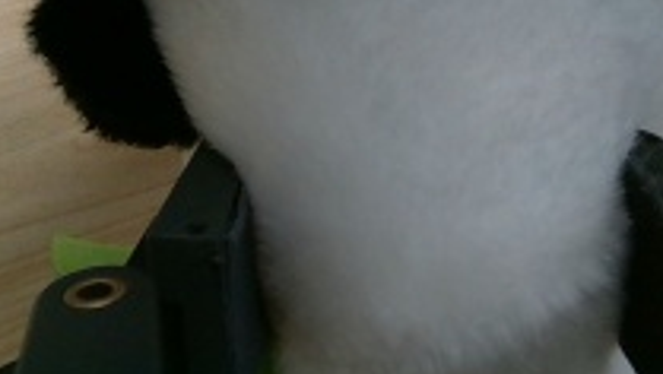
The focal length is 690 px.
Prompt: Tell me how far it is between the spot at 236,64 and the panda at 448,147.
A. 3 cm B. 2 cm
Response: A.

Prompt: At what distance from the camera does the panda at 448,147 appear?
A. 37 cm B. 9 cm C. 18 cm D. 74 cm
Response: B.

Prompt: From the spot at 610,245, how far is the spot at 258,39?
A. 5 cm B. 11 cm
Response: A.

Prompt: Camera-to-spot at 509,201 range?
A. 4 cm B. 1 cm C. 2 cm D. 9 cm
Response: D.

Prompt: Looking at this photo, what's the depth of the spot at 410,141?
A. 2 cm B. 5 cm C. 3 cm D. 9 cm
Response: D.

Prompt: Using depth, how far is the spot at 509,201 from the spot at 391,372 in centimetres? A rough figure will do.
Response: 3 cm.

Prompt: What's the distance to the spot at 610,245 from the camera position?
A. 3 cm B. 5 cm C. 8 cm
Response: C.

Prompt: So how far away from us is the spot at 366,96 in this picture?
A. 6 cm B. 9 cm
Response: B.

